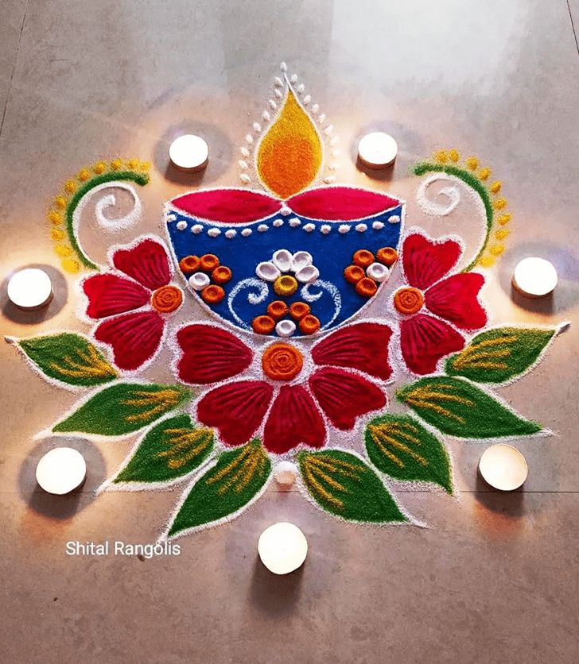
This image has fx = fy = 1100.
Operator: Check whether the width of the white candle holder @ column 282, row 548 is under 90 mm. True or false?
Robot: True
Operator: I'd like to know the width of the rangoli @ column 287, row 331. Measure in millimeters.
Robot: 432
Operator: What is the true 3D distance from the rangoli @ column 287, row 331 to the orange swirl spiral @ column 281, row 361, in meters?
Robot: 0.026
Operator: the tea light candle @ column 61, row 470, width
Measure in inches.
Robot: 1.5
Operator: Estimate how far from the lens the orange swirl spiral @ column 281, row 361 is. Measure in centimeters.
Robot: 84.9
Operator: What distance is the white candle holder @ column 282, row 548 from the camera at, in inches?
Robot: 30.9
